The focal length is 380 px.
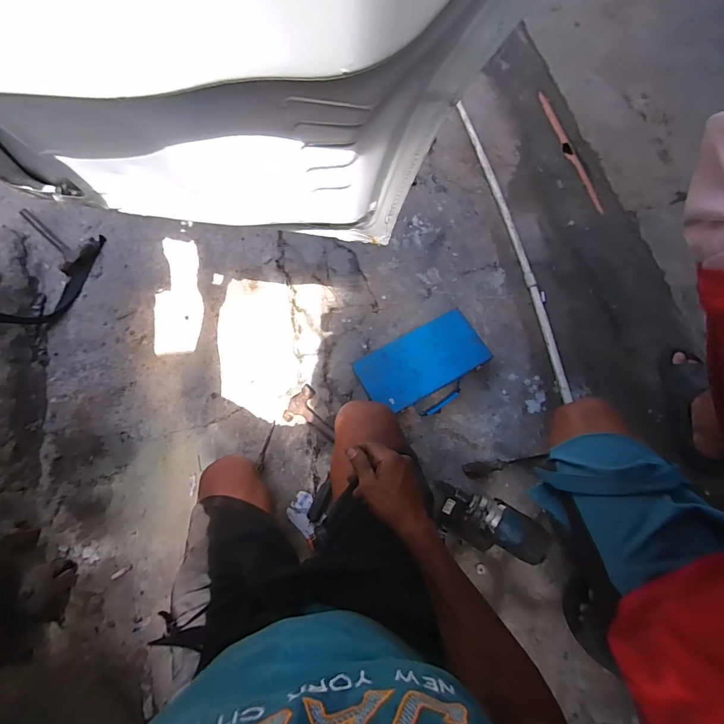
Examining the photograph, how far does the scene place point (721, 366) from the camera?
0.186 meters

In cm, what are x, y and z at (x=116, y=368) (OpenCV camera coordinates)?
(-59.4, 1.7, 91.7)

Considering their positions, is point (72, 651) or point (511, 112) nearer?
point (72, 651)

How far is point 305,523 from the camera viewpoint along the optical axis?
2.583 ft

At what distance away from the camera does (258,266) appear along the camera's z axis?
3.329ft

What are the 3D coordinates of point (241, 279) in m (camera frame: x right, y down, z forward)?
(-0.320, -0.218, 1.001)

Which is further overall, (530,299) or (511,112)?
(511,112)

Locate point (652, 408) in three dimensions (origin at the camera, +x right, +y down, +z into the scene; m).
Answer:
(0.653, 0.105, 0.851)

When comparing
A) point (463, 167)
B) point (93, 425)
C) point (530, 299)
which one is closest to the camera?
point (93, 425)

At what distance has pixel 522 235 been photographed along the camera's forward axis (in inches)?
42.53

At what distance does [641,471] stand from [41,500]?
1104 mm

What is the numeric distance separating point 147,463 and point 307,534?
15.34 inches

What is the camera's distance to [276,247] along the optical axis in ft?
3.397

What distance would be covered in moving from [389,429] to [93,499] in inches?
26.96

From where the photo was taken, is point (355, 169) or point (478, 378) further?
point (478, 378)

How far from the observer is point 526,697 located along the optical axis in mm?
382

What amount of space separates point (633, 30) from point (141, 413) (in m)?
1.977

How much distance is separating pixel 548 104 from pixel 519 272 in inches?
24.97

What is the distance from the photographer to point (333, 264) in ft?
3.316

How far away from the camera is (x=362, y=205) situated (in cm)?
36.6

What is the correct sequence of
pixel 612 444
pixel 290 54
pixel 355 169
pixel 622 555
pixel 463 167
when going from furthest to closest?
pixel 463 167 > pixel 612 444 > pixel 622 555 > pixel 355 169 > pixel 290 54

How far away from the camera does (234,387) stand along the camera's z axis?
0.905 meters

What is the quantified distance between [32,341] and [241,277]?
52.6 cm
